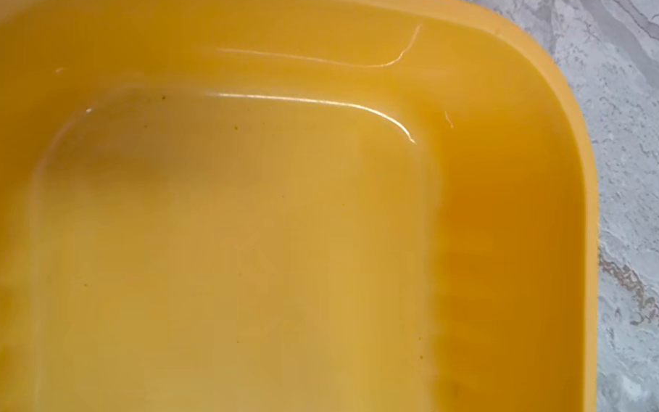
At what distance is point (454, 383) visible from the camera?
0.179 metres

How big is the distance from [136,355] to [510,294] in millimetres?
118

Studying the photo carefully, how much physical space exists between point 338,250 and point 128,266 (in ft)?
0.222

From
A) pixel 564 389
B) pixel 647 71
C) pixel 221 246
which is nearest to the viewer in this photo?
pixel 564 389

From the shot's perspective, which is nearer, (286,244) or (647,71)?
(286,244)

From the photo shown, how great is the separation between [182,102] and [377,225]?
0.077 metres

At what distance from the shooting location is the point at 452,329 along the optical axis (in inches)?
7.08

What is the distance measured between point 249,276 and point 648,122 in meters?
0.216

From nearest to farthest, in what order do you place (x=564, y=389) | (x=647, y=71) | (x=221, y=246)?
(x=564, y=389) < (x=221, y=246) < (x=647, y=71)

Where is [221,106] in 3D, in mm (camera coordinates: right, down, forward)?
(-34, -29, 155)

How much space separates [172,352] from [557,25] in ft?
0.669

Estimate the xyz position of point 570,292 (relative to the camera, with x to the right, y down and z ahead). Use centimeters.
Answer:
(6.8, 2.3, 13.6)

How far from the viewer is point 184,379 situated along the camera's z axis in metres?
0.158

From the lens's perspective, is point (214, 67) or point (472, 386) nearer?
point (214, 67)

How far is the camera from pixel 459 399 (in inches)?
6.90

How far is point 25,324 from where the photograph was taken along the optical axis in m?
0.139

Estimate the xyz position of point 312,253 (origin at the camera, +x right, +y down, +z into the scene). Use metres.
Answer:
(-0.005, 0.015, 0.170)

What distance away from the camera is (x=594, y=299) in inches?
5.24

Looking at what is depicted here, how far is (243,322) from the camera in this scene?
0.163m

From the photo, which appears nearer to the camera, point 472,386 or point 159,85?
point 159,85

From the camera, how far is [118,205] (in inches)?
5.78

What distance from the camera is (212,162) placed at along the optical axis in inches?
6.14

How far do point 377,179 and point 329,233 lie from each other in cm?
2.6
